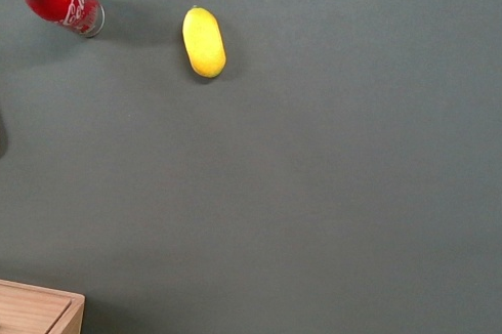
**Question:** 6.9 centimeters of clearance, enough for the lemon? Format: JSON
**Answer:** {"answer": true}

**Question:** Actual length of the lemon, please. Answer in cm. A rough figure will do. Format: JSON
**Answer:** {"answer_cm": 9}

